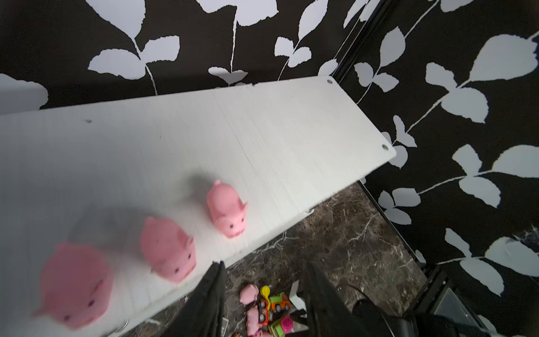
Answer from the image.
gripper opening for the pink pig @ (167,246)	41 millimetres.
